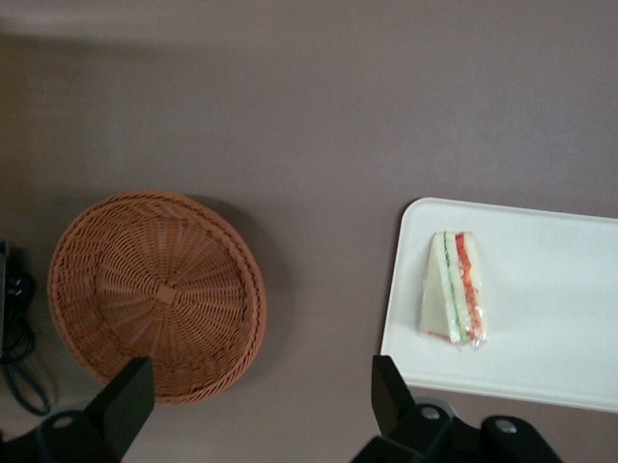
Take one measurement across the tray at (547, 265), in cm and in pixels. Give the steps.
Physical span ≈ 26.9 cm
Edge pixels: (497, 396), (519, 208)
Span in pixels = √((519 - 497)² + (396 - 208)²) = 189 px
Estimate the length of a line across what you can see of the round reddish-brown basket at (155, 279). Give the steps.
Physical span ≈ 28.9 cm
Edge pixels: (54, 255), (263, 334)
Span in pixels = √((263 - 54)² + (334 - 255)²) = 223 px
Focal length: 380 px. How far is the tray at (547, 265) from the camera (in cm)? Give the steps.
Depth = focal length · physical span / span in pixels = 380 · 26.9 / 189 = 54.1 cm
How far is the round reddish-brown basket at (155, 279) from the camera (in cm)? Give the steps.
Depth = focal length · physical span / span in pixels = 380 · 28.9 / 223 = 49.2 cm
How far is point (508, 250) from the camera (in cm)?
49.5
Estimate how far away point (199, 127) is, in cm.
49.5
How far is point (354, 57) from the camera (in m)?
0.47
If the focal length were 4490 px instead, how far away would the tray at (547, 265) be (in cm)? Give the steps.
Depth = focal length · physical span / span in pixels = 4490 · 26.9 / 189 = 639.1 cm
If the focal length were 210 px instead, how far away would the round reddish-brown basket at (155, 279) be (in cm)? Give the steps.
Depth = focal length · physical span / span in pixels = 210 · 28.9 / 223 = 27.2 cm
